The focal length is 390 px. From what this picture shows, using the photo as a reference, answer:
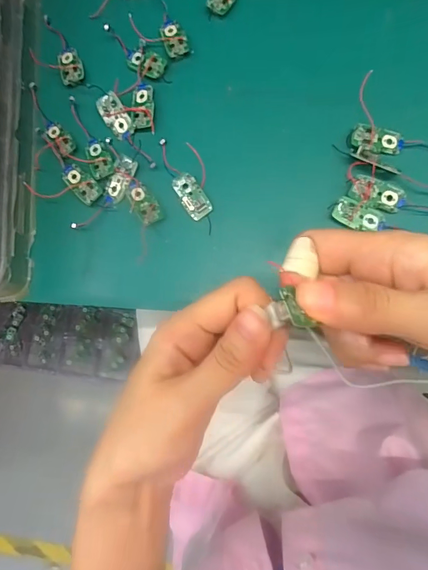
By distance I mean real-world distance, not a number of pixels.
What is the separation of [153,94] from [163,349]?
0.23 metres

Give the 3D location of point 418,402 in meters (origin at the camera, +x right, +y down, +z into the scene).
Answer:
(0.206, 0.118, 0.397)

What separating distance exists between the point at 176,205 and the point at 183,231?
21mm

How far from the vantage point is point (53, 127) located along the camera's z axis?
0.33 metres

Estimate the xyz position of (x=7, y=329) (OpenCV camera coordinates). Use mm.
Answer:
(-533, 114, 1016)

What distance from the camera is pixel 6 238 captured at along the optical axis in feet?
1.00

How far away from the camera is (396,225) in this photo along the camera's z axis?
11.40 inches

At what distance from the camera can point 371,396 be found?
0.39m

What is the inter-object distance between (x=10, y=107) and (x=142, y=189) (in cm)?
12.3

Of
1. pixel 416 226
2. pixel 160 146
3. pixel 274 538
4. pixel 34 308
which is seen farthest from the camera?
pixel 34 308

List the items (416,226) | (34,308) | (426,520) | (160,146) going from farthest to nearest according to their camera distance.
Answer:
(34,308), (160,146), (416,226), (426,520)

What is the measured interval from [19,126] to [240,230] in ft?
0.66

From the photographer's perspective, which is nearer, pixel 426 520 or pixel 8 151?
pixel 426 520

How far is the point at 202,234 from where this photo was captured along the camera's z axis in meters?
0.31

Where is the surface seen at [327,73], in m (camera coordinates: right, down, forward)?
(0.089, -0.167, 0.310)

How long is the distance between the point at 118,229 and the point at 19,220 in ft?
0.27

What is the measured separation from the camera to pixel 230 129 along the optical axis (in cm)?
31.9

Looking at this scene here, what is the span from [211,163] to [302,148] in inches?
2.85

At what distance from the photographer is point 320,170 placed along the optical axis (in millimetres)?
305

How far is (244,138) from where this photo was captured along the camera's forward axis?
31.8cm

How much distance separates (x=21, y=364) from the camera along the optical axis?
99.7 centimetres

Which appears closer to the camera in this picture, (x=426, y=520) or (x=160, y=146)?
(x=426, y=520)
